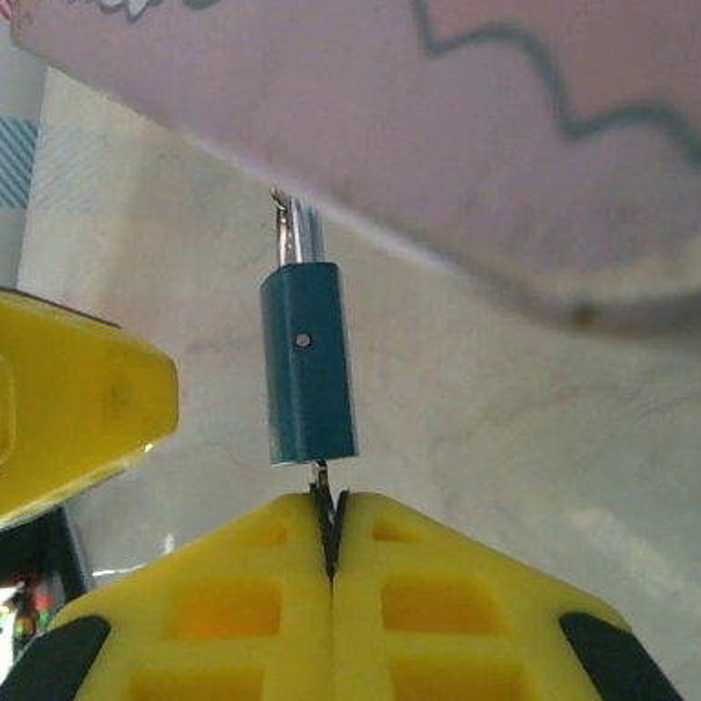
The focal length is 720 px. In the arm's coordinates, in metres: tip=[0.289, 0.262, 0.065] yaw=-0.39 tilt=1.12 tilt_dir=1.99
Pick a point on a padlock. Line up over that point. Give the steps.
Padlock: at (308, 361)
Where the gripper would land: (600, 504)
Error right in the picture: about -0.001 m
Error up in the picture: about 0.022 m
Picture right, in the arm's axes = (cos(yaw), sin(yaw)) = (cos(-0.39), sin(-0.39)) = (0.925, -0.380)
Picture up, in the arm's axes = (-sin(yaw), cos(yaw)) = (0.380, 0.925)
Move = error right * picture right + error up * picture up = -0.001 * (0.925, -0.380) + 0.022 * (0.380, 0.925) = (0.007, 0.021) m
Goal = tip + move = (0.289, 0.262) + (0.007, 0.021) = (0.296, 0.283) m
Distance to move = sqrt(0.007^2 + 0.021^2) = 0.022 m
Already lined up (within 0.02 m)? 0.022 >= 0.02, so no
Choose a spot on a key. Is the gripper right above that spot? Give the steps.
Key: at (328, 497)
Where the gripper would land: (600, 504)
Error right in the picture: about 0.005 m, after correcting for the viewing angle (in raw pixels, the point is left of the landing spot)
Error up in the picture: about 0.005 m
Picture right, in the arm's axes = (cos(yaw), sin(yaw)) = (cos(-0.39), sin(-0.39)) = (0.925, -0.380)
Picture up, in the arm's axes = (-sin(yaw), cos(yaw)) = (0.380, 0.925)
Move = error right * picture right + error up * picture up = 0.005 * (0.925, -0.380) + 0.005 * (0.380, 0.925) = (0.007, 0.003) m
Goal = tip + move = (0.289, 0.262) + (0.007, 0.003) = (0.296, 0.265) m
Distance to move = sqrt(0.007^2 + 0.003^2) = 0.008 m
Lined up (within 0.02 m)? 0.008 < 0.02, so yes
